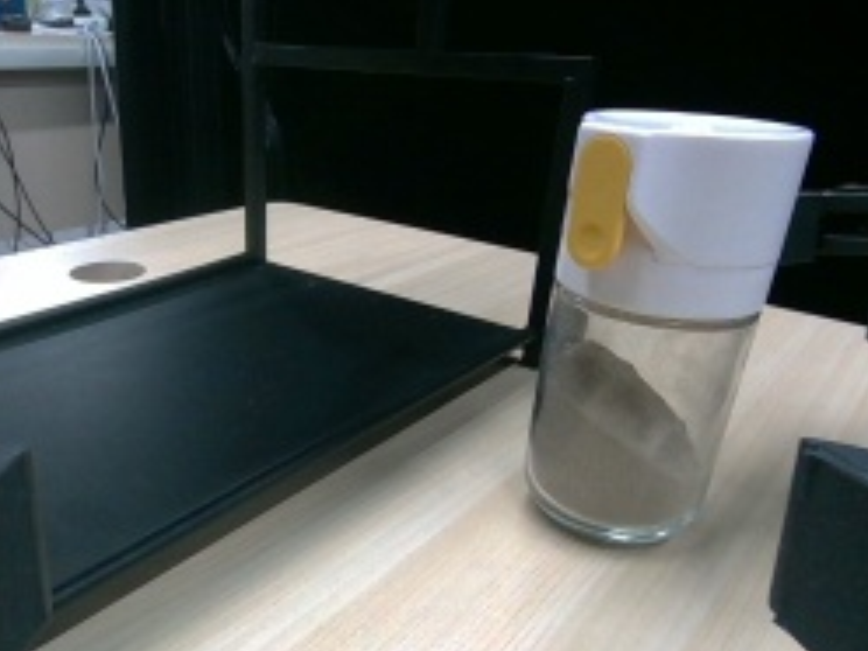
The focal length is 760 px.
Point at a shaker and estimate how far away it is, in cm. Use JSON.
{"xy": [684, 180], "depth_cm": 18.7}
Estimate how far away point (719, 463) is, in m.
0.31
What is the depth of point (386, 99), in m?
1.17
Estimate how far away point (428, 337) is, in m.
0.38
